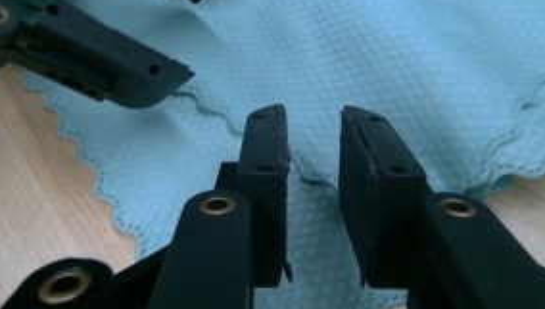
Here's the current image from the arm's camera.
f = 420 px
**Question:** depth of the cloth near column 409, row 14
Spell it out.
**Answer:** One hundred twenty-seven millimetres.

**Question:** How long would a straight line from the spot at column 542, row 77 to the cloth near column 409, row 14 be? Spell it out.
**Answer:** Forty-three millimetres.

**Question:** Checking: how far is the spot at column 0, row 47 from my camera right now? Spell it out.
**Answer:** Ninety-five millimetres.

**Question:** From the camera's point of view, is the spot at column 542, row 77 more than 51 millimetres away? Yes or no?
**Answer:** Yes.

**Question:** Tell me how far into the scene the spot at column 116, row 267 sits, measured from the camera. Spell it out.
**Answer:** One hundred eight millimetres.

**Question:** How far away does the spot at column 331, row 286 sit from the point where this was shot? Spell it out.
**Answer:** Ninety-six millimetres.

